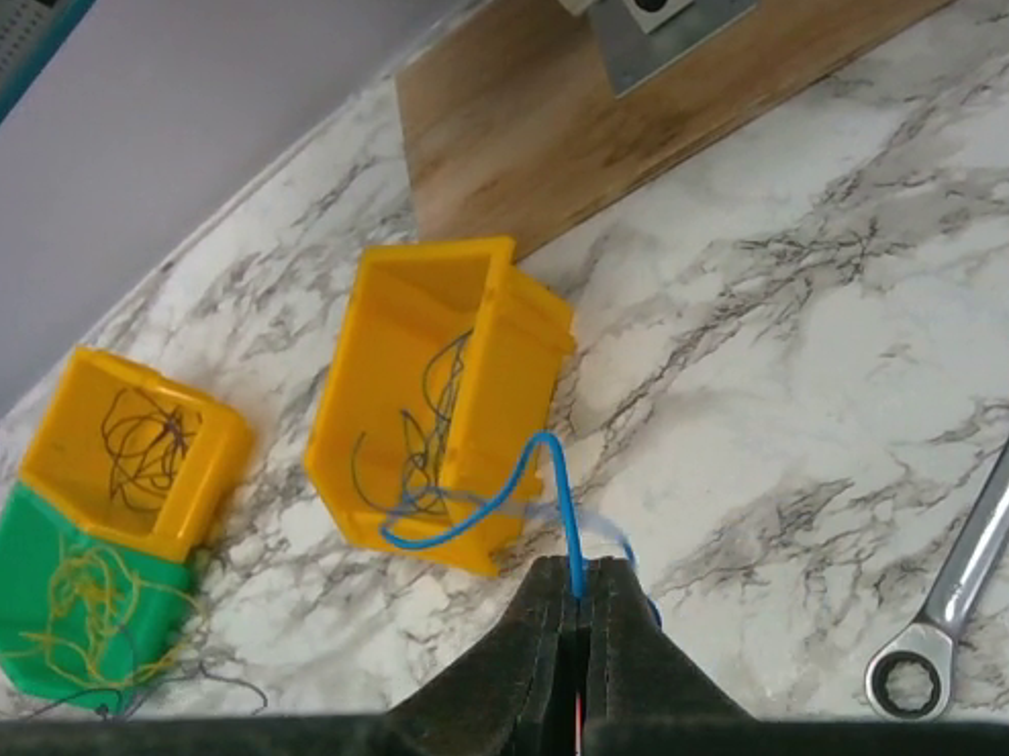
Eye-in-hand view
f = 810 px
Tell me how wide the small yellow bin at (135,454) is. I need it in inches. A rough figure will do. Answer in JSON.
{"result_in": 5}

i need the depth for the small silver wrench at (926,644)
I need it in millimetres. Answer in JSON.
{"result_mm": 339}

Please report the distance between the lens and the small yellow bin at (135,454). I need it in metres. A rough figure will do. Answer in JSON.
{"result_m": 0.69}

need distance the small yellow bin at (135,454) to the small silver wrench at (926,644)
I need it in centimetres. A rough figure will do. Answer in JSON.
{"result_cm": 66}

